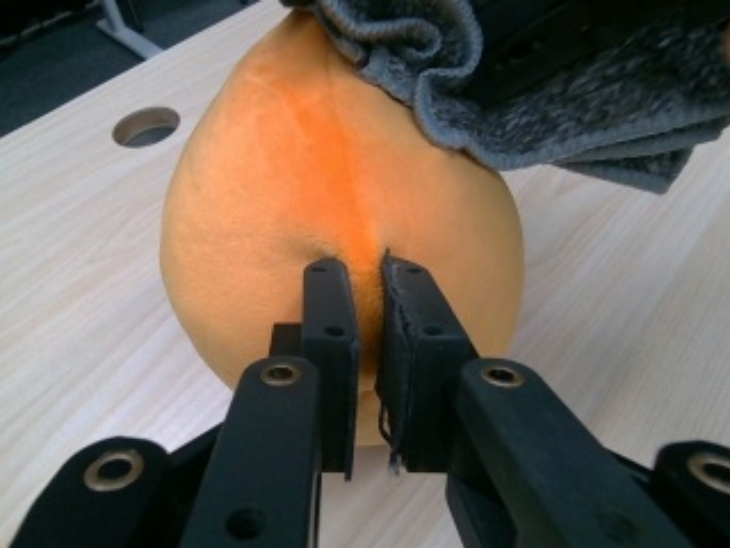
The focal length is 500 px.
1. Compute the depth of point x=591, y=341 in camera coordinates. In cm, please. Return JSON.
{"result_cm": 23.1}
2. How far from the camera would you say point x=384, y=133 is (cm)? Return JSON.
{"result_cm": 11.3}
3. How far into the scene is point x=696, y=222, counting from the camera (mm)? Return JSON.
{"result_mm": 276}
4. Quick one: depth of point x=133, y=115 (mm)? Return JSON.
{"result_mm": 355}
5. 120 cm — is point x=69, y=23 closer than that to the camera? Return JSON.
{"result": false}
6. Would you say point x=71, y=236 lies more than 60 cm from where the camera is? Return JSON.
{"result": false}
